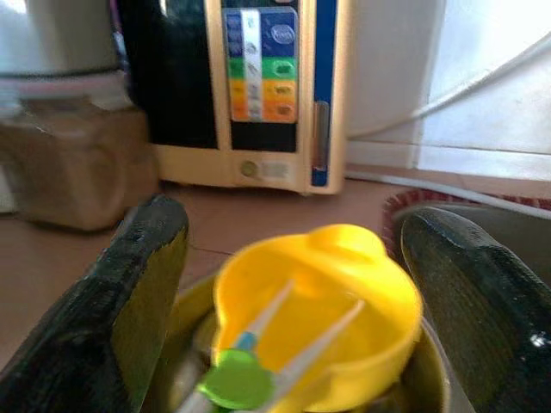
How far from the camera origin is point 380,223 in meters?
0.37

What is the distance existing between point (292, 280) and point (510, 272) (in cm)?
18.0

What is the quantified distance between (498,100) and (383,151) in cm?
15.5

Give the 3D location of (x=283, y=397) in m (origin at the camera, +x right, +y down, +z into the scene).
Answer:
(0.002, 0.074, 0.133)

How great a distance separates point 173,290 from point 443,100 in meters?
0.47

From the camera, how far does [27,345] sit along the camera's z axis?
54mm

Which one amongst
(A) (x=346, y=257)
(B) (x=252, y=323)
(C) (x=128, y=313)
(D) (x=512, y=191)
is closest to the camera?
(C) (x=128, y=313)

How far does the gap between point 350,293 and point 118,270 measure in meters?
0.19

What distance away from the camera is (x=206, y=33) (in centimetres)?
32.8

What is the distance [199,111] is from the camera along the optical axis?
0.36 metres

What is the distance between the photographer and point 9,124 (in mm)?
296

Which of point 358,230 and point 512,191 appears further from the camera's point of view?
point 512,191

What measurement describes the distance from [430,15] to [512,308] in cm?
46.7

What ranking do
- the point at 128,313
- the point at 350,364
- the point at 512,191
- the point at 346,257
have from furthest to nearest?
the point at 512,191, the point at 346,257, the point at 350,364, the point at 128,313

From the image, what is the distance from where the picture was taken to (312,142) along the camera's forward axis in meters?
0.35

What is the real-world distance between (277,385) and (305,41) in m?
0.29

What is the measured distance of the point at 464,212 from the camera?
0.42m

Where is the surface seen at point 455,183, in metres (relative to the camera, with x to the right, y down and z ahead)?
(0.235, -0.030, 0.459)

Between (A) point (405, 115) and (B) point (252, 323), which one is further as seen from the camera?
(A) point (405, 115)

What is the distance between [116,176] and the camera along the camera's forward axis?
335 mm

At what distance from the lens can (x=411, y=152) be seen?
0.49m

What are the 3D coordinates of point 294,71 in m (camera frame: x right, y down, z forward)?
(0.015, -0.127, 0.327)

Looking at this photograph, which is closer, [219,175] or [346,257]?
[346,257]
